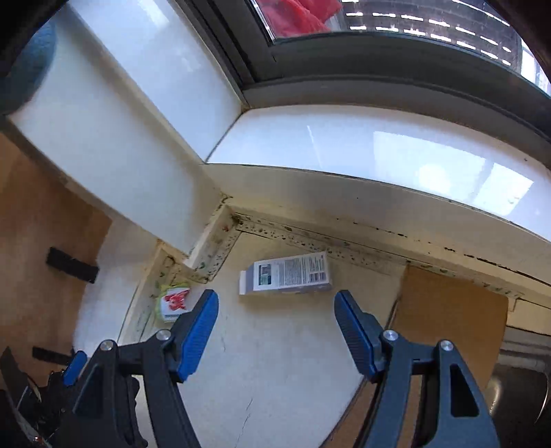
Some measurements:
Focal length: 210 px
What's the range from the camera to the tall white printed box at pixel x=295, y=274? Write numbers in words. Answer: Twenty-three centimetres.
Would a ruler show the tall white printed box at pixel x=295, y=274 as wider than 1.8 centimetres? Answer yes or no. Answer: Yes.
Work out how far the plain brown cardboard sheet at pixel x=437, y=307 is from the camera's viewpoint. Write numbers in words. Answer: Seventeen centimetres.
